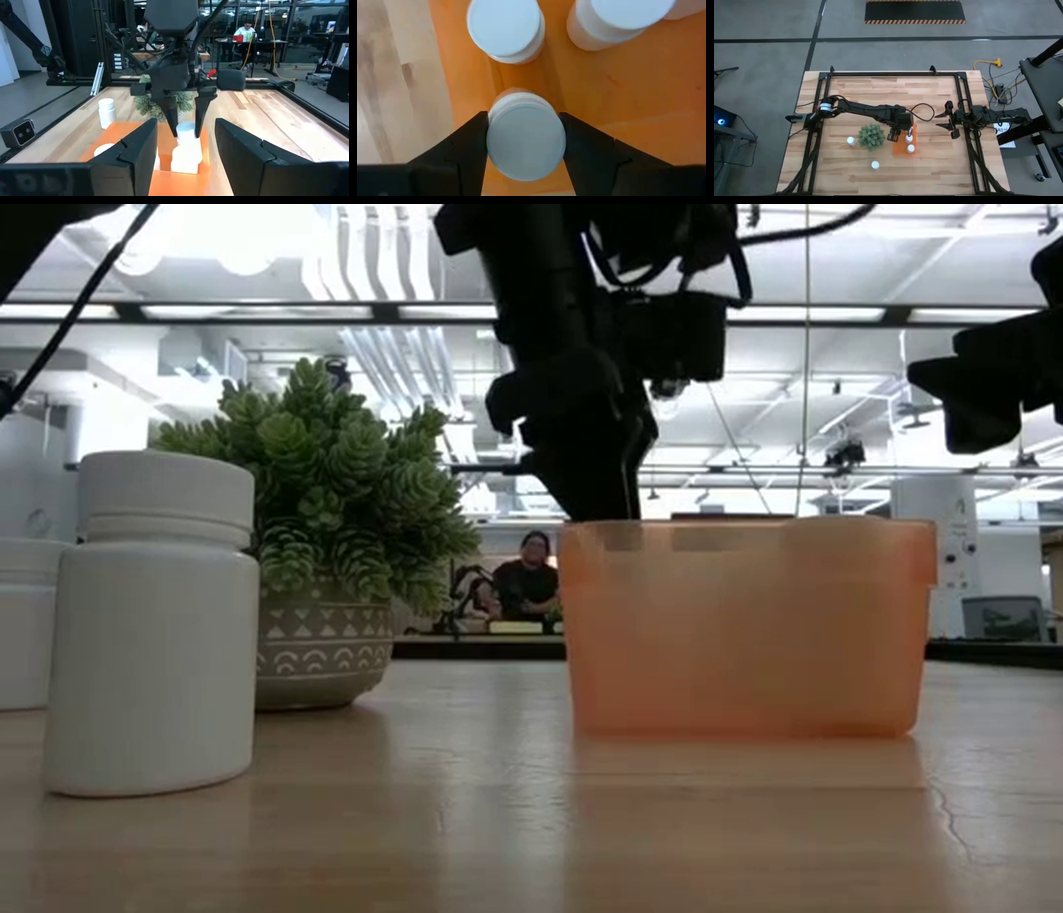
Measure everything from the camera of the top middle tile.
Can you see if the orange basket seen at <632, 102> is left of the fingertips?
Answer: Nope.
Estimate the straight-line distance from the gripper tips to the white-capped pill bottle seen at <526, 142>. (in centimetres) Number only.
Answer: 1.4
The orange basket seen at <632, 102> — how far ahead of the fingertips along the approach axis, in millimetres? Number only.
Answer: 55
